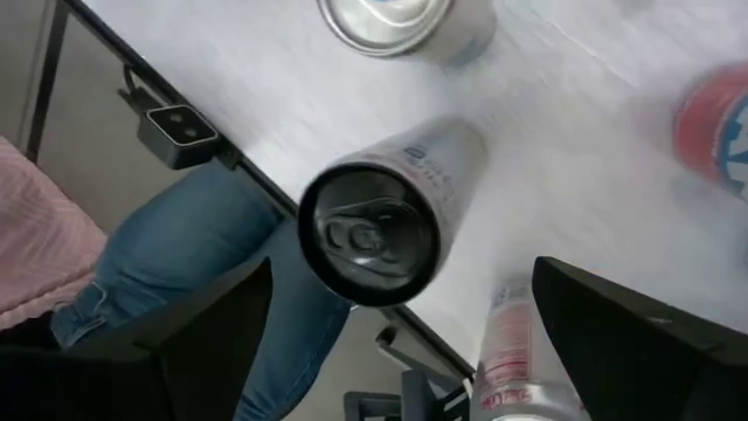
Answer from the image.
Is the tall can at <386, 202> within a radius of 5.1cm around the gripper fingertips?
Yes

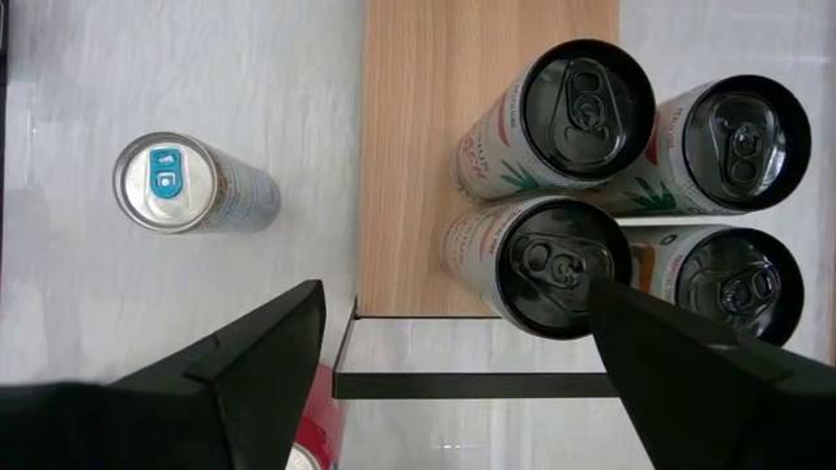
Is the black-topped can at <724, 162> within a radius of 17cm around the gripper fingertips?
Yes

